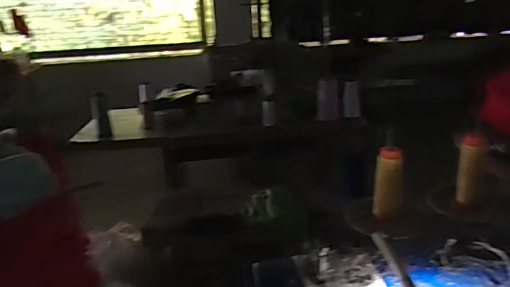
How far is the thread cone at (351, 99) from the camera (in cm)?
182.2
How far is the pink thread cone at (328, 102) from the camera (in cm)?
187.1
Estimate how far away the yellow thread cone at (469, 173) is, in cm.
68.4
